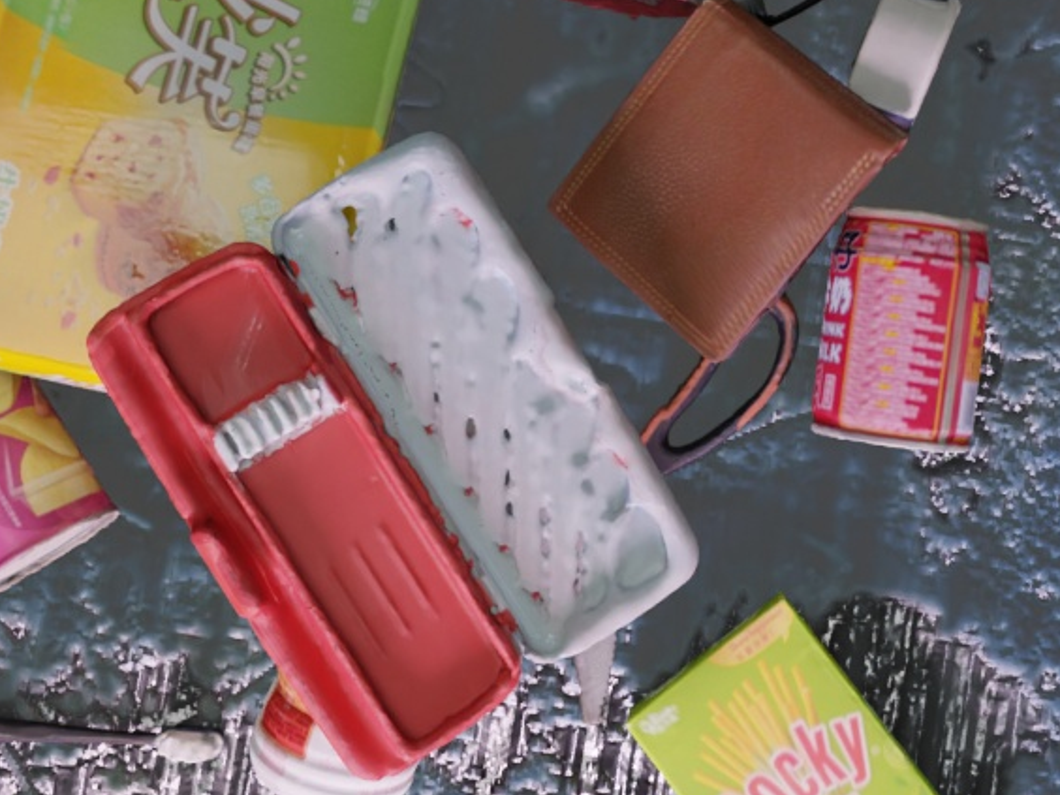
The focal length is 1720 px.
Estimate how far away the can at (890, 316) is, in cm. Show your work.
Edges: (919, 213), (888, 446)
True span ≈ 9.6 cm
Span in the image = √((919 - 888)² + (446 - 213)²) = 235 px
Distance from the camera = focal length · true span / span in the image = 1720 · 9.6 / 235 = 70.3 cm
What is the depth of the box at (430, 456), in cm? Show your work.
Edges: (214, 252), (492, 710)
True span ≈ 20.0 cm
Span in the image = √((492 - 214)² + (710 - 252)²) = 536 px
Distance from the camera = focal length · true span / span in the image = 1720 · 20.0 / 536 = 64.2 cm
